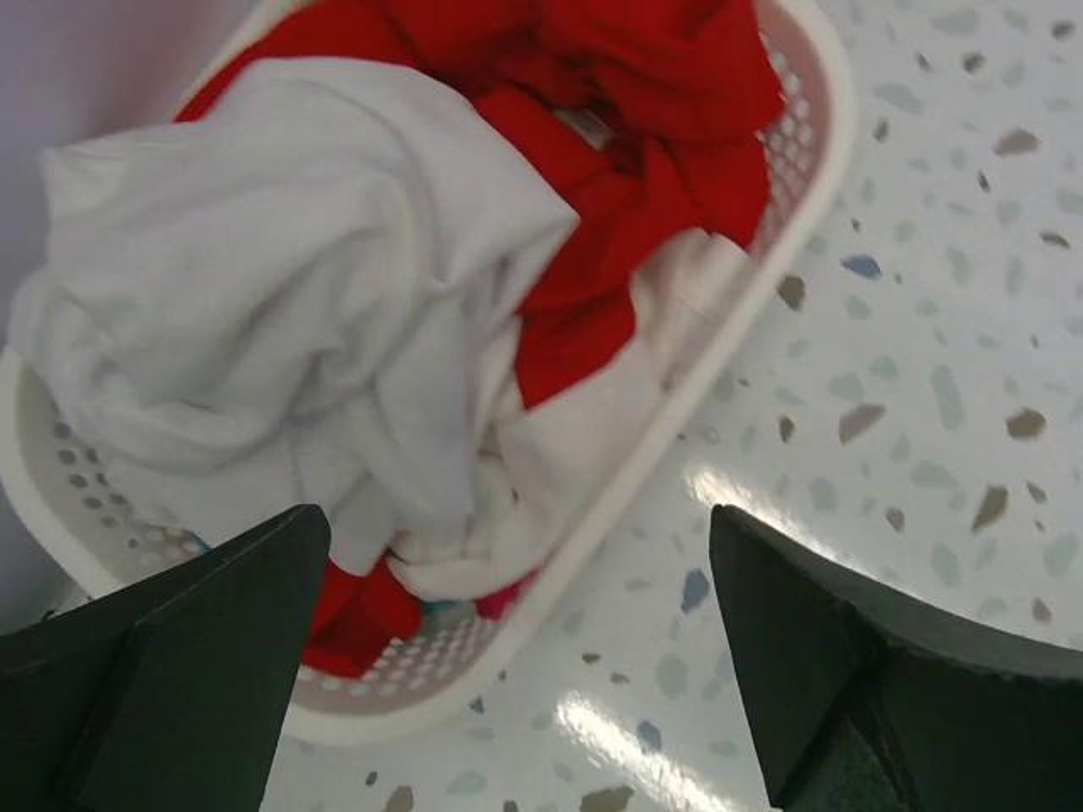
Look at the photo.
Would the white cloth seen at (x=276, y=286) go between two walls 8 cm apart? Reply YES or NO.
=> NO
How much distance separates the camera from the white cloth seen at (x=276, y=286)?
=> 18 cm
